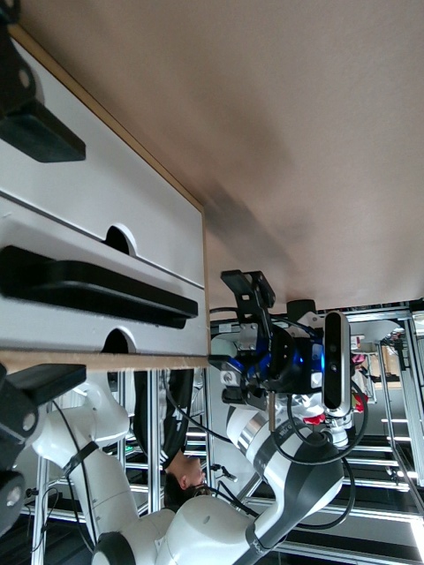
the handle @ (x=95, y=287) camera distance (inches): 8.2
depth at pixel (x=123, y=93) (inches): 10.3
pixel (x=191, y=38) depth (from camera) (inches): 8.7
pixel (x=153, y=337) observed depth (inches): 12.3
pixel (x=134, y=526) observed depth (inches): 27.0
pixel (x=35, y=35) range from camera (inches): 8.4
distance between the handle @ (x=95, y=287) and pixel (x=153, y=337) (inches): 4.6
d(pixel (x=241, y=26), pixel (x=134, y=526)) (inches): 32.3
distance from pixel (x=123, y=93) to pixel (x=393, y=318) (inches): 76.4
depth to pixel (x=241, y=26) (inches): 8.4
